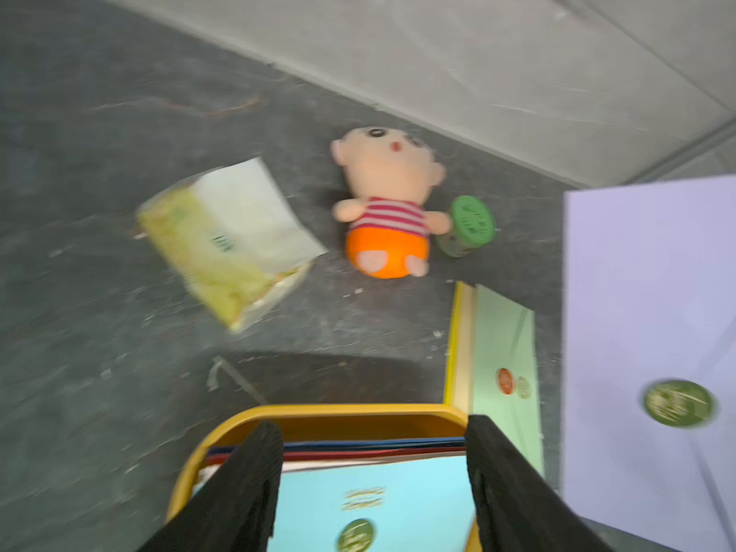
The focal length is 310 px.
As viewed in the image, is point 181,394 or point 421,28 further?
point 421,28

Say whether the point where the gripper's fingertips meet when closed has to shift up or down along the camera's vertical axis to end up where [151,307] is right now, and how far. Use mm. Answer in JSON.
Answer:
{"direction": "up", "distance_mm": 22}

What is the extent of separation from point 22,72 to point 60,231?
0.166 metres

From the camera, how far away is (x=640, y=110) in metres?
0.552

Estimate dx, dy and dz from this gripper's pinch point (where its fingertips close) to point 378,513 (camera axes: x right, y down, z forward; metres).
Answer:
(0.006, 0.120, 0.142)

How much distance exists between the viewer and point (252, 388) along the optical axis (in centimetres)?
28.2

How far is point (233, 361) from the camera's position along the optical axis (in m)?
0.284

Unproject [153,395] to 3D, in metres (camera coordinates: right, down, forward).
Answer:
(-0.170, 0.089, 0.253)

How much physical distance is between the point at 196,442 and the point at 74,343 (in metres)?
0.117

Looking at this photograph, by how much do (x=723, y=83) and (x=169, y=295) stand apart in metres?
0.896

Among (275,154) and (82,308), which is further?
(275,154)

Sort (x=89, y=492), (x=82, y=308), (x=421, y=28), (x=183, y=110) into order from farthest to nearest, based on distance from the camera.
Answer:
(x=421, y=28)
(x=183, y=110)
(x=82, y=308)
(x=89, y=492)

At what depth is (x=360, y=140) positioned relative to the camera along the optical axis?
0.343 metres

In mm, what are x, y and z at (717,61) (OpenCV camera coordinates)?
(575, -329, 482)

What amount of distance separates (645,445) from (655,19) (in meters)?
0.562

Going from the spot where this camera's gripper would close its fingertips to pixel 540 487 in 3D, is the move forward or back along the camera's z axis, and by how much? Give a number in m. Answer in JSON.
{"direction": "back", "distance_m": 0.030}

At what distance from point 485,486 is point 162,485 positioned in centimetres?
25.6

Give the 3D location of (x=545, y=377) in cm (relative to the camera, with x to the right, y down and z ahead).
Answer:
(24.6, 13.1, 42.8)

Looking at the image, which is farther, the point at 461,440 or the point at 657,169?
the point at 657,169

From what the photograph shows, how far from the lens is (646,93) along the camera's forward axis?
1.716ft

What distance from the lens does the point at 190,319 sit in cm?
28.2

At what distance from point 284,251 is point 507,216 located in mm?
401

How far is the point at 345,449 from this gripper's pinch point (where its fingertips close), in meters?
0.150

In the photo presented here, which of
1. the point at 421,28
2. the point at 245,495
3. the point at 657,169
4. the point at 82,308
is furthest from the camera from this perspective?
the point at 657,169

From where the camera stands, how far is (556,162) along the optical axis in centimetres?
64.5

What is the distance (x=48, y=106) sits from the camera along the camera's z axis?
0.295 metres

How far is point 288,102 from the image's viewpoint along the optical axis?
414 mm
